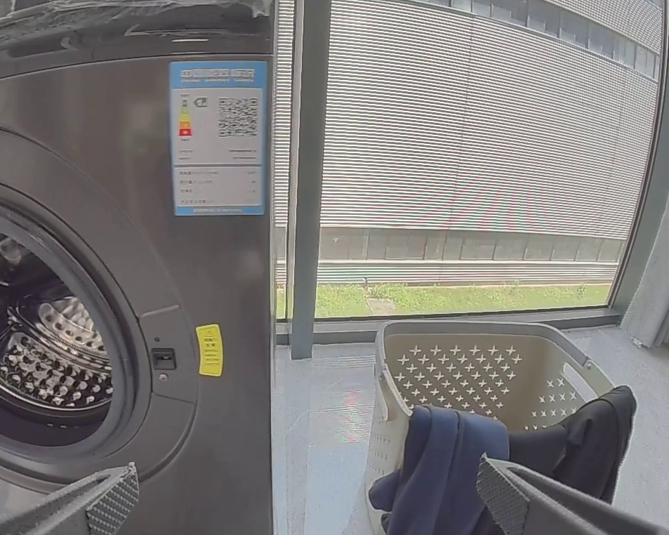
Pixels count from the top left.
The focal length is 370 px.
I need the depth offset of the spot at column 545, row 35 relative to the spot at column 167, row 305, please. Measure in metres.
=> 0.720 m.
So how far away from us is the spot at column 200, row 319 in this picture in metres?
=> 0.292 m.
is the spot at column 476, row 220 behind the spot at column 209, row 356 depth-wise
Write 1 for yes and 0 for no.
=> 1
For this image, is the spot at column 312, row 239 less than 0.6 m away from the camera? Write 1 for yes and 0 for no.
=> 0
How far back from the lens is the spot at column 289, row 187 in metres?
=> 0.943 m.
